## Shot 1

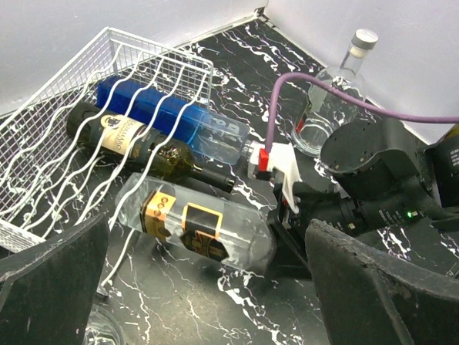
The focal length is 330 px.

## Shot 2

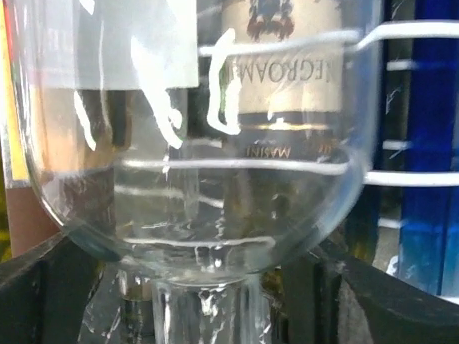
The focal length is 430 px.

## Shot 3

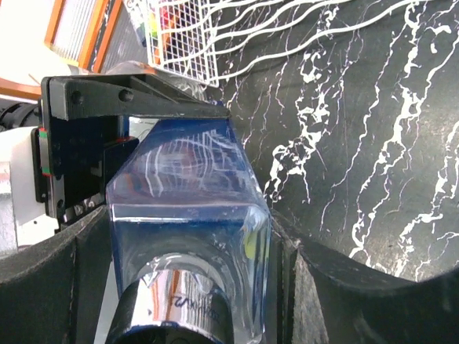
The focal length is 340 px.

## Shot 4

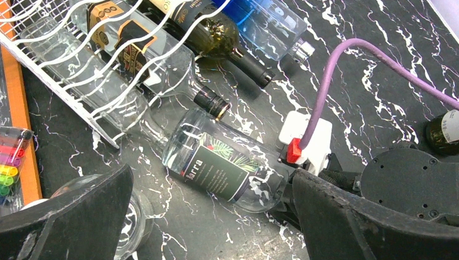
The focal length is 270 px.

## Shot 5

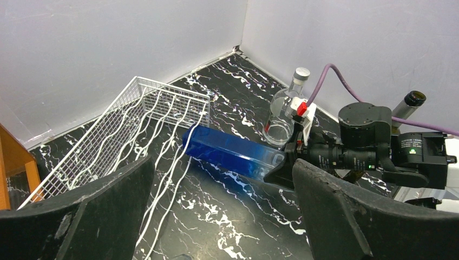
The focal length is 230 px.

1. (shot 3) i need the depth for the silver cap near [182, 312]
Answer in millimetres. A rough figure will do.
The camera is separated from the silver cap near [182, 312] by 91 mm.
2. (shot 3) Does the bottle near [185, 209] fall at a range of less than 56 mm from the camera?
No
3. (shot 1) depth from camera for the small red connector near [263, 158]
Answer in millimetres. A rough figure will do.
The estimated depth of the small red connector near [263, 158] from the camera is 344 mm.
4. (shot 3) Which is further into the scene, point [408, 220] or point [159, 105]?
For point [408, 220] versus point [159, 105], the deeper object is point [408, 220].
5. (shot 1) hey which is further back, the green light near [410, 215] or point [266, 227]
Of the green light near [410, 215] and point [266, 227], the more remote from the camera is point [266, 227].
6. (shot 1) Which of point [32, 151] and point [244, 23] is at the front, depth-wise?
Between point [244, 23] and point [32, 151], the nearer to the camera turns out to be point [32, 151].
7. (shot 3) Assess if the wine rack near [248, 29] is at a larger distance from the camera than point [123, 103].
Yes
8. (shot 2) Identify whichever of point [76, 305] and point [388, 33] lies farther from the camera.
Of the pair point [76, 305] and point [388, 33], the one farther out is point [388, 33].
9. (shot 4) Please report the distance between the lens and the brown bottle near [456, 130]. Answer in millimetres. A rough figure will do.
From the lens, the brown bottle near [456, 130] is about 442 mm away.
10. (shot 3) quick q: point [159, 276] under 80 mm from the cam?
No
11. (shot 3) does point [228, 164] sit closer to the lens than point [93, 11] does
Yes
